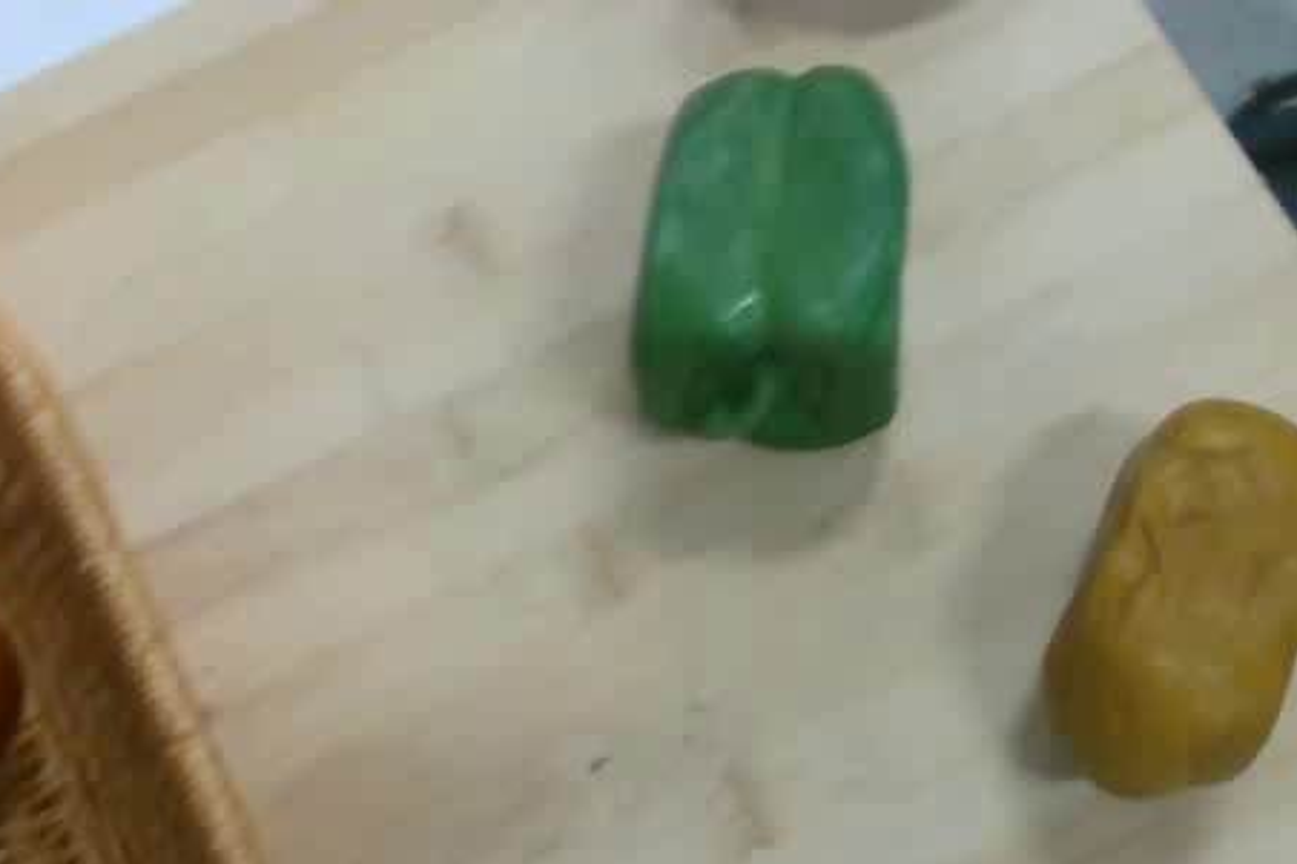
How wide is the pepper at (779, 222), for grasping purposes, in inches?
2.2 in or so.
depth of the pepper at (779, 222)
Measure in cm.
It's 38.6 cm away.
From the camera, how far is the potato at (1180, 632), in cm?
The depth is 36.6 cm.
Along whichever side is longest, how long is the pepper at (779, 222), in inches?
Looks like 3.3 in.
